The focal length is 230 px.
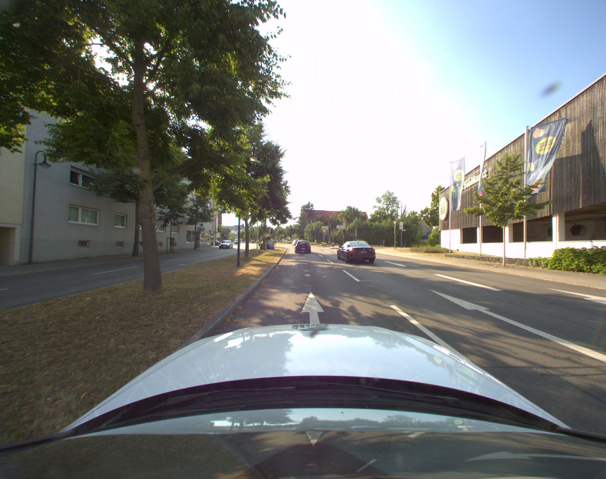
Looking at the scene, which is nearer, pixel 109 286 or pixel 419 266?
pixel 109 286

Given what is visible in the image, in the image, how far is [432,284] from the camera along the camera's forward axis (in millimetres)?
7510

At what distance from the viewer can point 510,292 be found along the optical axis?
631cm

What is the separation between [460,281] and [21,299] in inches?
526

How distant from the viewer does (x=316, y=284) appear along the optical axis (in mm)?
7710

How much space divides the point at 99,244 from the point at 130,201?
547 cm

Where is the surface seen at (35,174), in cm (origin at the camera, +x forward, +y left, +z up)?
(1404, 1683, 387)

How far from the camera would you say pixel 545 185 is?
11.6 metres

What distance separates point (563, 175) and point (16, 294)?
23.9 metres

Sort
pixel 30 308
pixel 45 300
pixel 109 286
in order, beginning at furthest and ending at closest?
1. pixel 109 286
2. pixel 45 300
3. pixel 30 308

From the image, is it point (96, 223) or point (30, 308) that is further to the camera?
point (96, 223)

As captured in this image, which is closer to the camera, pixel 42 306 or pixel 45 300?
pixel 42 306

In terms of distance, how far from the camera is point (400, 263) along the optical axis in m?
14.1

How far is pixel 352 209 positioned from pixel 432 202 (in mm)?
43552

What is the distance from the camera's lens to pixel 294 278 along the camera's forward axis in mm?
8856

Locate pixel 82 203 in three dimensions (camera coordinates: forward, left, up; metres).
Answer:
(17.23, 17.10, 2.60)

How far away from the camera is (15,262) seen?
13161 millimetres

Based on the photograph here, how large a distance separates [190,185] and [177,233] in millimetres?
28189

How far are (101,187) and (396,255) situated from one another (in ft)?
77.5

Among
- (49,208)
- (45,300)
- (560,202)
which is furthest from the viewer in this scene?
(49,208)

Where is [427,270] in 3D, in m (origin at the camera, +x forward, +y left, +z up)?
(10.88, -5.79, -1.53)

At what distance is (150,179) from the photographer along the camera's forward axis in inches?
220

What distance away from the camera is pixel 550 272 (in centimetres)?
963
